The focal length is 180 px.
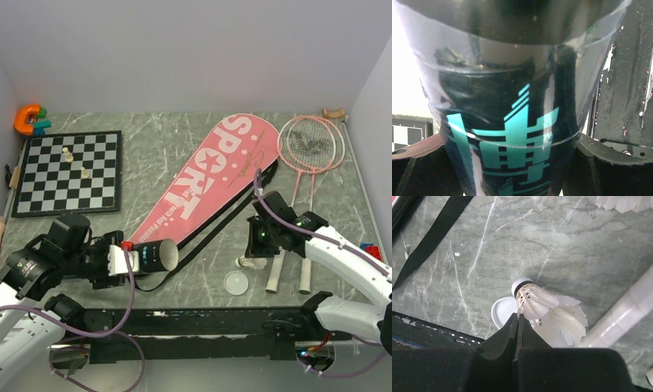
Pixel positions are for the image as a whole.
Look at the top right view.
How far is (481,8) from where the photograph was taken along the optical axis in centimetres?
4.8

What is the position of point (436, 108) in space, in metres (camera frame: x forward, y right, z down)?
(0.065, -0.032, 0.004)

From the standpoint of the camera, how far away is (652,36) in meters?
0.236

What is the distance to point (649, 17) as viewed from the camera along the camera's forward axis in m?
0.236

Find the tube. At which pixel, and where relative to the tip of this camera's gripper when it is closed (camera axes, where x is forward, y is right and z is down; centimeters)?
(509, 81), offset (-9.5, 0.2, -2.3)

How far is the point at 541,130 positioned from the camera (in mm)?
64

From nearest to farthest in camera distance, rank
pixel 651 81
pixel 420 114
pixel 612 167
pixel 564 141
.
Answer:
pixel 612 167 < pixel 564 141 < pixel 651 81 < pixel 420 114

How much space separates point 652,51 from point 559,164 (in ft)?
0.799

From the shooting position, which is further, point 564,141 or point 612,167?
point 564,141

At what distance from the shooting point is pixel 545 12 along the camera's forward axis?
0.050 meters

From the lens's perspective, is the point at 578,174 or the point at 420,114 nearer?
the point at 578,174

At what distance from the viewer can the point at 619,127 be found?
257 mm

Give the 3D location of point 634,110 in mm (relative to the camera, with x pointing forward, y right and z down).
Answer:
(249, 159, 17)

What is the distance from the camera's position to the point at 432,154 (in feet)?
0.243

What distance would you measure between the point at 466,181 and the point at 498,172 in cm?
2.3

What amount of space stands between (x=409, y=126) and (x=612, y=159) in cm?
38.0

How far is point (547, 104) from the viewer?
2.35 inches

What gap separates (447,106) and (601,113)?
0.817ft
